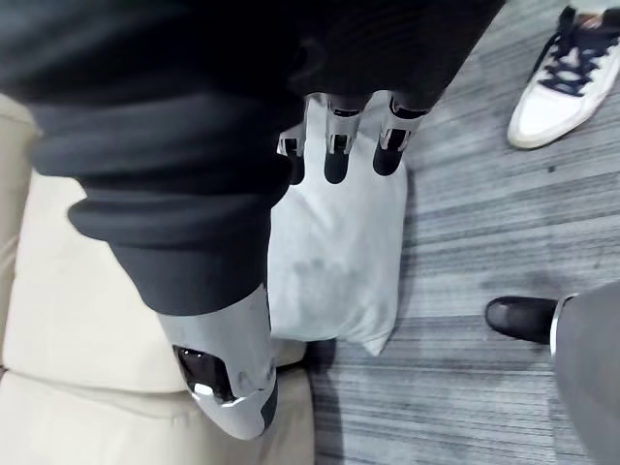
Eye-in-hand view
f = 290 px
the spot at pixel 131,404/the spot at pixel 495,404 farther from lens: spot at pixel 495,404
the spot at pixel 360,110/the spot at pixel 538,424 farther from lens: spot at pixel 538,424
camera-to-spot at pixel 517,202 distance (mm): 505
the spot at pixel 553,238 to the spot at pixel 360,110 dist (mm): 512
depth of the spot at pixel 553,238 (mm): 472
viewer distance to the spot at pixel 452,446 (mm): 488
